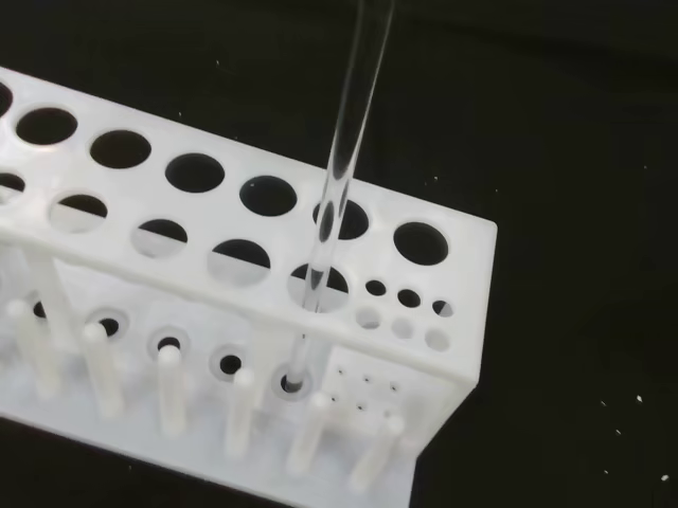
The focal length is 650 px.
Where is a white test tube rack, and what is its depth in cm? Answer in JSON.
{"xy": [121, 175], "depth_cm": 23.2}
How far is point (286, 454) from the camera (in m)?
0.269
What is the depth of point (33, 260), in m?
0.220
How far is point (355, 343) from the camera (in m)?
0.212
